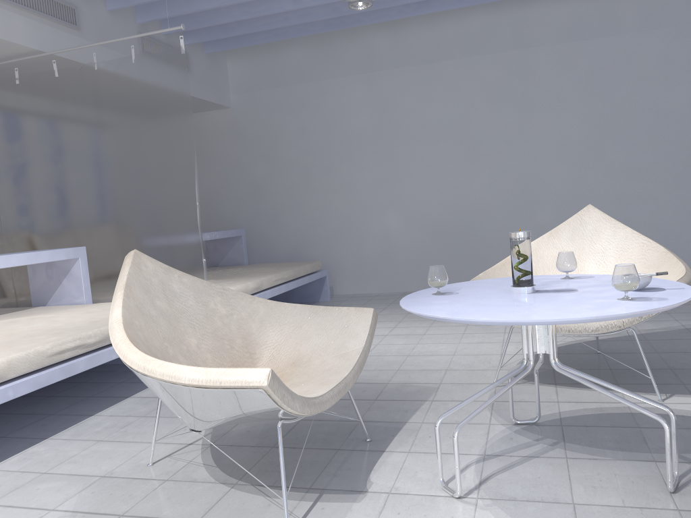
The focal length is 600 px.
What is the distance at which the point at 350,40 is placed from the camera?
577 centimetres

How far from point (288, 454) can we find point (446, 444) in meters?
0.55

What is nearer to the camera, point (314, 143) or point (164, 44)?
point (164, 44)

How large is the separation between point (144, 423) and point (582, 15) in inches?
189

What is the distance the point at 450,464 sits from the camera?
6.22ft

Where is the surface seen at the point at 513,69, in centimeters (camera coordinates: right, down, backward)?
(151, -171, -537)

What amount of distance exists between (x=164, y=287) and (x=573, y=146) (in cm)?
433

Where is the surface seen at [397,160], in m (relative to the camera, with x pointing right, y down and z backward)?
(0.50, -0.94, -5.76)

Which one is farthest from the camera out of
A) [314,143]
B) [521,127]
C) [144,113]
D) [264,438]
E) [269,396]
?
[314,143]

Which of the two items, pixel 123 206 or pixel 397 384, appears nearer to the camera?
pixel 397 384

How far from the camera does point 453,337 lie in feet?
12.1

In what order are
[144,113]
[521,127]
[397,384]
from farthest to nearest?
[521,127]
[144,113]
[397,384]

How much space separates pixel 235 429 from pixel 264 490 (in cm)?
59

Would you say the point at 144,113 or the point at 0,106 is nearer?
the point at 144,113

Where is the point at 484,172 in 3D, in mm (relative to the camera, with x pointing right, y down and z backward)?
(1289, -802, -5534)

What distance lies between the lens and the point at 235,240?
5.82m

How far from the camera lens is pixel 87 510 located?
1797 mm

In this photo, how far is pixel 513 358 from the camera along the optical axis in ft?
10.1

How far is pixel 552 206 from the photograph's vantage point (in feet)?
17.7

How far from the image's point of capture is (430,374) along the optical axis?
2.92 metres

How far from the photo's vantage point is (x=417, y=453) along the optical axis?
6.57 ft

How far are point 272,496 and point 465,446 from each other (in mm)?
670

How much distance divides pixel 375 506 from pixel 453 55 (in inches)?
185
